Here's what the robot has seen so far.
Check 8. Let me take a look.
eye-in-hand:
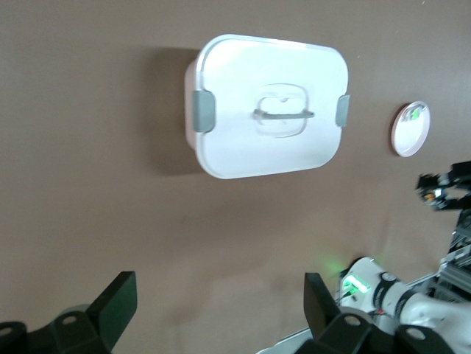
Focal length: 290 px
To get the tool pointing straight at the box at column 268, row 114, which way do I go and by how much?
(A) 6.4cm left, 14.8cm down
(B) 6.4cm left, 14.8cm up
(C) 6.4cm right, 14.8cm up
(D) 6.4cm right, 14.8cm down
(C)
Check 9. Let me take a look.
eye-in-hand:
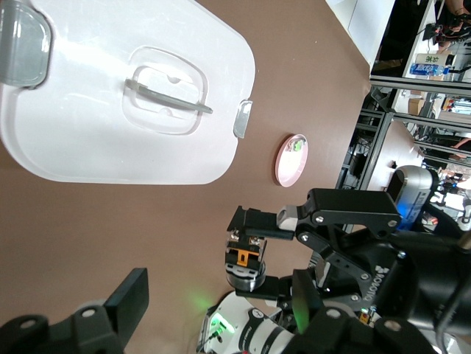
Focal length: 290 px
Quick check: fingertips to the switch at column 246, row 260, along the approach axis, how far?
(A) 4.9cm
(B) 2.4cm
(A)
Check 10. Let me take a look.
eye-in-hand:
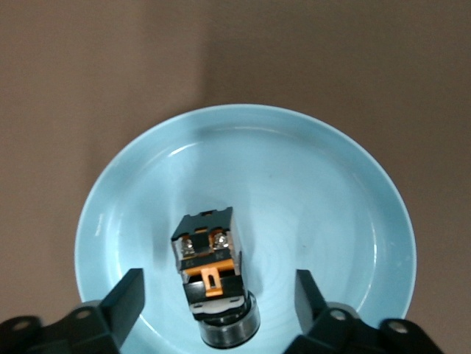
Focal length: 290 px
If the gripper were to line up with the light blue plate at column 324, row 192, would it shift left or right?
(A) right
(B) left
(A)
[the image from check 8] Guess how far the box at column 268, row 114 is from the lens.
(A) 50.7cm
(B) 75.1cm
(A)
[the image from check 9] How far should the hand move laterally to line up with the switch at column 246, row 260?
1.7cm right
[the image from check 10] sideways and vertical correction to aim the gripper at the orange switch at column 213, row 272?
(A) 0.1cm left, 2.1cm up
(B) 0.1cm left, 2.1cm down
(A)
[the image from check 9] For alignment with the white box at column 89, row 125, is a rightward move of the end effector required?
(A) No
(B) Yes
(A)
